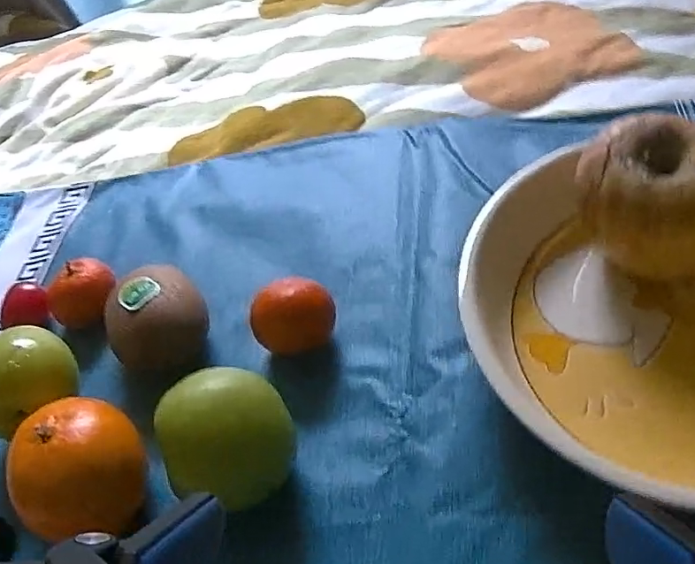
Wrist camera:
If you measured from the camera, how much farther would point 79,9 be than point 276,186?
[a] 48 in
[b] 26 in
a
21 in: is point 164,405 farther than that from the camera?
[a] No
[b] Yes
a
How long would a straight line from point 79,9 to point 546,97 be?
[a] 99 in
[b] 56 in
b
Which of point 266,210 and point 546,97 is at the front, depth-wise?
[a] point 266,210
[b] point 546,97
a
